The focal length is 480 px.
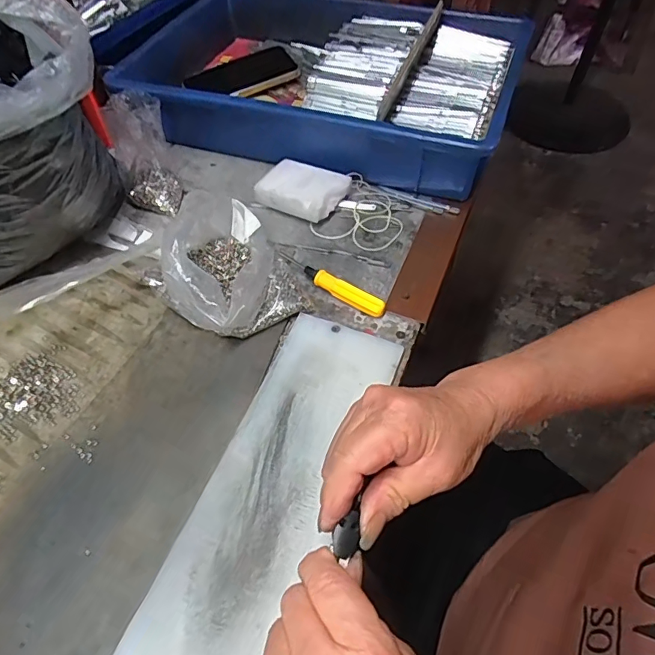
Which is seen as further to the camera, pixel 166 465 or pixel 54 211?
pixel 54 211

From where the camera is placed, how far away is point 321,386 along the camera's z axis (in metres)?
0.368

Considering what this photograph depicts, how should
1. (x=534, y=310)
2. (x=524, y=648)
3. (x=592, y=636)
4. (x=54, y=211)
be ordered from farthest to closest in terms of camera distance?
(x=534, y=310) > (x=54, y=211) > (x=524, y=648) > (x=592, y=636)

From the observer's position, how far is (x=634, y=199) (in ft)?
4.451

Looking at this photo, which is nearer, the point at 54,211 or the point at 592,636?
the point at 592,636

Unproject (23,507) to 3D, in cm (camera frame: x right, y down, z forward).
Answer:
(-20.6, 12.2, 32.6)

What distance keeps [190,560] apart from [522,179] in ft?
4.558

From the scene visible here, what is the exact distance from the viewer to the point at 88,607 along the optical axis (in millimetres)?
291

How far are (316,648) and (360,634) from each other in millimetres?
20

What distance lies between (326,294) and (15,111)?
25.7 centimetres

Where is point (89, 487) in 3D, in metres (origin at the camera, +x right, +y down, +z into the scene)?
(-0.164, 0.110, 0.332)

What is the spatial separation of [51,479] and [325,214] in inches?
12.81

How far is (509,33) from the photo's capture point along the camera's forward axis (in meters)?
0.576

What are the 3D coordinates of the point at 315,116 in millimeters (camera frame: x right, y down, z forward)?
(-12, -204, 467)

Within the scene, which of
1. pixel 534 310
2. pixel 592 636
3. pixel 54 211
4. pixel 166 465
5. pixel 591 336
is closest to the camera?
pixel 592 636

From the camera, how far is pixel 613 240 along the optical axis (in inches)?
51.53

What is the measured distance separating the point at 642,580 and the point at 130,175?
51.6cm

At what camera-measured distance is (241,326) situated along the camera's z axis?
394mm

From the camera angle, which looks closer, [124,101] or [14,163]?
[14,163]

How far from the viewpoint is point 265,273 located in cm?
42.3

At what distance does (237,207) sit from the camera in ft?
1.492

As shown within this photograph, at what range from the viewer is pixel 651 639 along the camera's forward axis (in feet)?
0.639

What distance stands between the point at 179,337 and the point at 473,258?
1.202 metres
